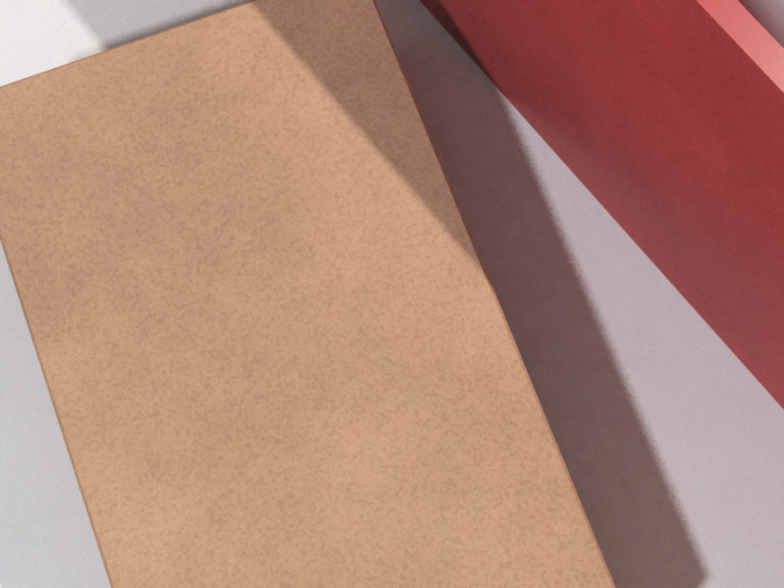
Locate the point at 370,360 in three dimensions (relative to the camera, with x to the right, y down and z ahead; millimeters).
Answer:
(-5, 15, 310)

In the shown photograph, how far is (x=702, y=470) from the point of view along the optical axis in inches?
13.78

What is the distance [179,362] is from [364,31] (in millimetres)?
93

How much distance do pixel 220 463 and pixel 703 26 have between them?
5.56 inches

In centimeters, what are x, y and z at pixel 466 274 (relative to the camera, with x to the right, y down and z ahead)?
(1.8, -0.5, 31.5)

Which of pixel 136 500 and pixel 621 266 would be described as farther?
pixel 621 266

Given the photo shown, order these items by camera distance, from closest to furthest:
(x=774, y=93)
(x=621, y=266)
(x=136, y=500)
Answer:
1. (x=774, y=93)
2. (x=136, y=500)
3. (x=621, y=266)

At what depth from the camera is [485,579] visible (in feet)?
0.98

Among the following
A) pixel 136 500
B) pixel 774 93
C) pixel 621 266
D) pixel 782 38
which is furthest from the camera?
pixel 621 266

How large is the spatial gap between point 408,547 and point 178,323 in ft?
0.24

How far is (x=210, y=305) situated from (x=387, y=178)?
0.170 feet

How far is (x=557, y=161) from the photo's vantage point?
14.60 inches

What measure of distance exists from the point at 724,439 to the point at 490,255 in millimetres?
79

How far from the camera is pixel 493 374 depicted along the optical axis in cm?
30.9

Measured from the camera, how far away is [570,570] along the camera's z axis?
0.977 feet

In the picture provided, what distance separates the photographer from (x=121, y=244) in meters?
0.32

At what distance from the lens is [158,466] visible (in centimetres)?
30.3

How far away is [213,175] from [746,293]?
0.13 meters

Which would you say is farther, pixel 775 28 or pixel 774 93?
pixel 775 28

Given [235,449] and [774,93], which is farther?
[235,449]

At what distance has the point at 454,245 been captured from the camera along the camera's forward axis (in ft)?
1.04

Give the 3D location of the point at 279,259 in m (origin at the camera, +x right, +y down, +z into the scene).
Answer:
(-0.027, -0.008, 0.315)

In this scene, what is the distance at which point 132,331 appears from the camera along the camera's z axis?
0.31m
